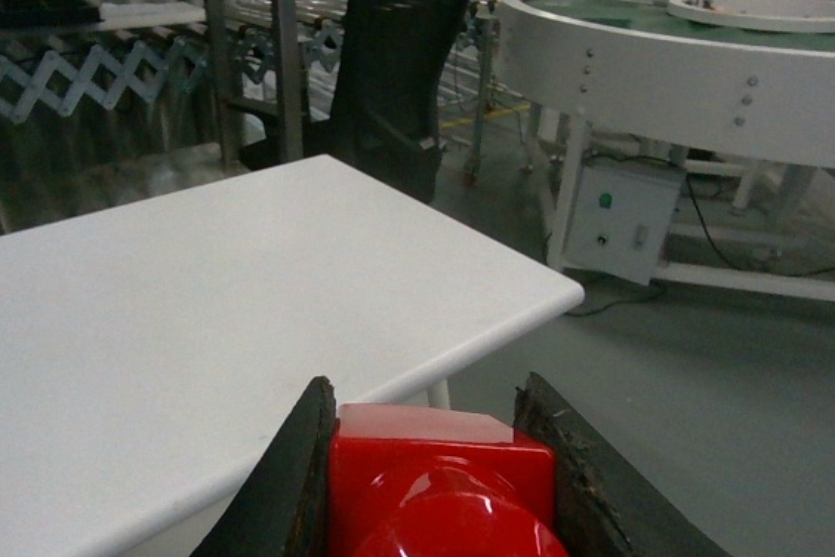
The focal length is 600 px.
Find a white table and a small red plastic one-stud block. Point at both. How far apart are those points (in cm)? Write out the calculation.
White table: at (153, 328), depth: about 55.9 cm
Small red plastic one-stud block: at (444, 520), depth: about 6.7 cm
Gap in the image plane: about 21.3 cm
Depth gap = 55.9 - 6.7 = 49.2 cm
Straight-line distance = sqrt(gap in the image plane^2 + depth gap^2) = sqrt(21.3^2 + 49.2^2) = 53.6 cm
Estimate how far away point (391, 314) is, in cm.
57.7
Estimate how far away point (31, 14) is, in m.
1.592
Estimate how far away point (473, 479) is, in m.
0.073
